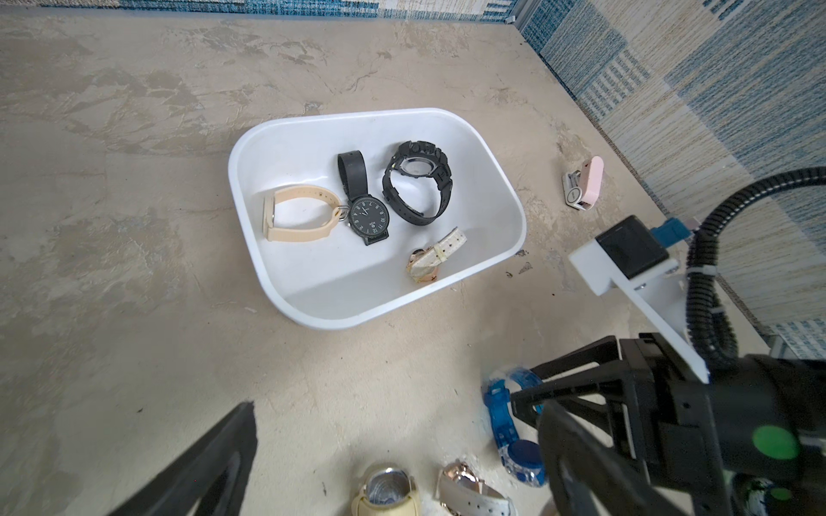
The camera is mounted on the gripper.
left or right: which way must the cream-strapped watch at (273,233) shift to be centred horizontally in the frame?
Right.
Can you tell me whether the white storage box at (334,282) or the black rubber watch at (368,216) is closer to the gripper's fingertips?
The white storage box.
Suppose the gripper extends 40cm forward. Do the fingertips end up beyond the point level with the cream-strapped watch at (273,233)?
Yes.
